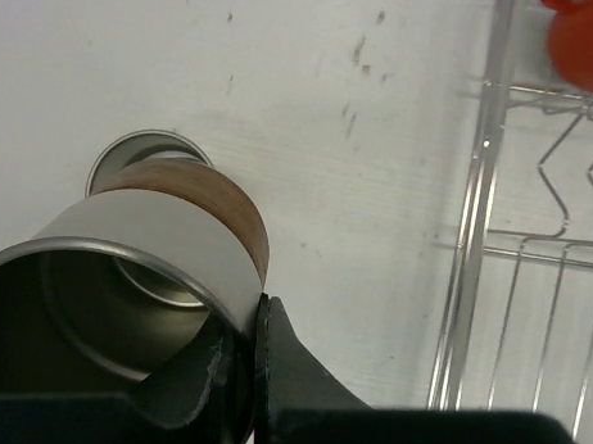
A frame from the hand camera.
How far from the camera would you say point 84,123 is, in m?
About 0.364 meters.
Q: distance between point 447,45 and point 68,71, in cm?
The distance is about 27.5 centimeters.
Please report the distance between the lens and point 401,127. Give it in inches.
Maybe 14.4 inches.
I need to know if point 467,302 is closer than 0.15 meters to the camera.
No
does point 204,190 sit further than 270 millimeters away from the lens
No
